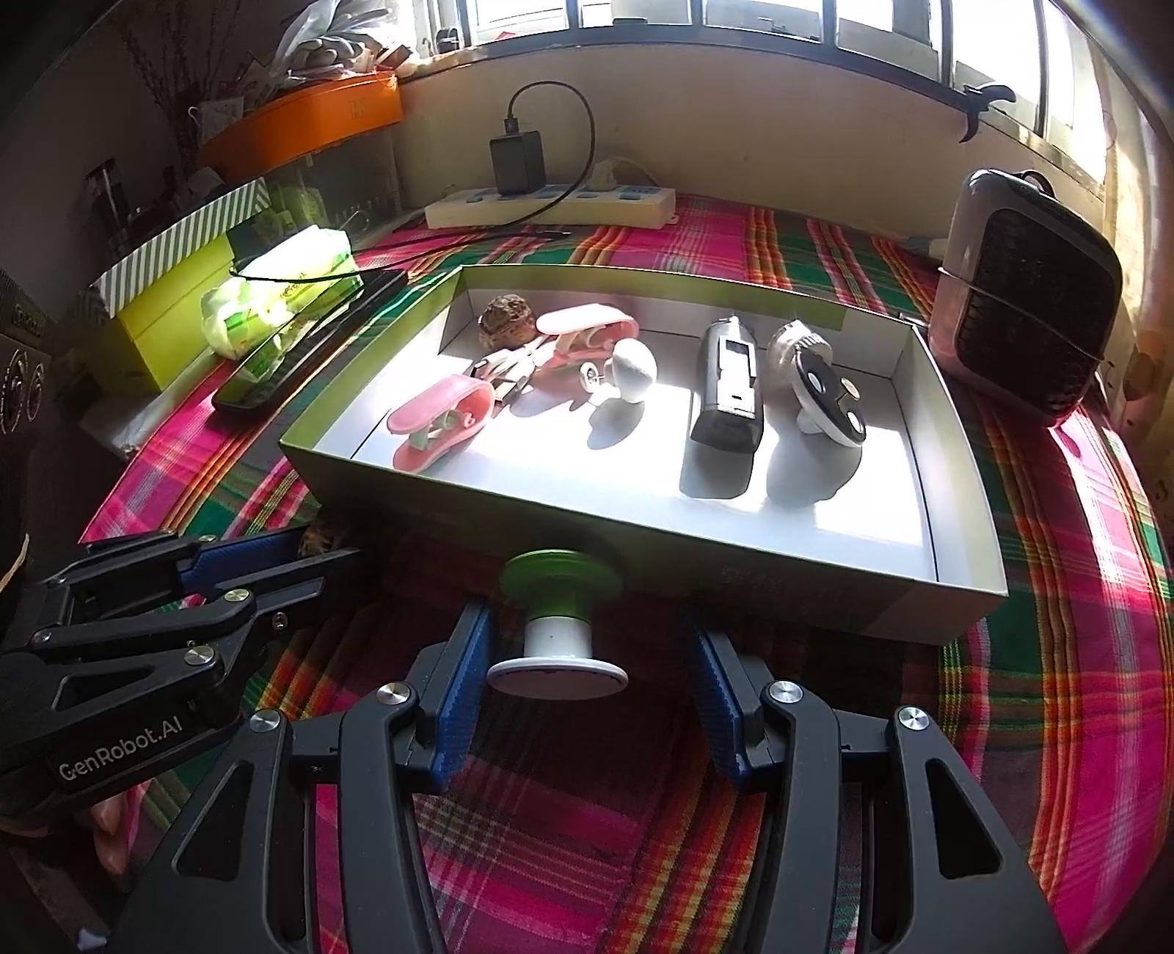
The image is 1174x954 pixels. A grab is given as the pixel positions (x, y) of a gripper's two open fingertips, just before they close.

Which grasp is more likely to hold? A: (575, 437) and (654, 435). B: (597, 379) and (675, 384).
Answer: B

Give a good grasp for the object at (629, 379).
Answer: [[600, 389], [667, 387]]

